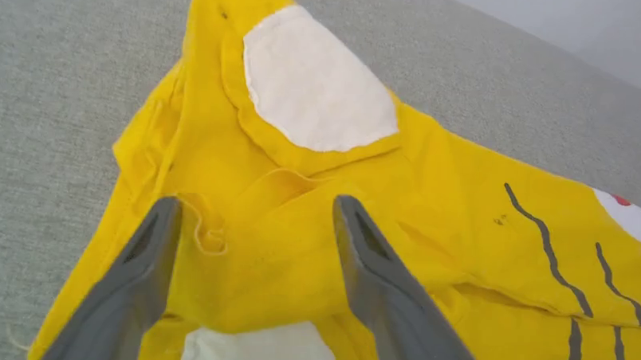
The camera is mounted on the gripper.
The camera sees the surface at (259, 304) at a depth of 129 millimeters.
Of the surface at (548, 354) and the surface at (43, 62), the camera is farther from the surface at (548, 354).
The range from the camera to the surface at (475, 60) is 314 millimeters.
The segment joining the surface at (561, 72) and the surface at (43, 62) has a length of 421 millimeters.
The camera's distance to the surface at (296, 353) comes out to 133 millimeters.
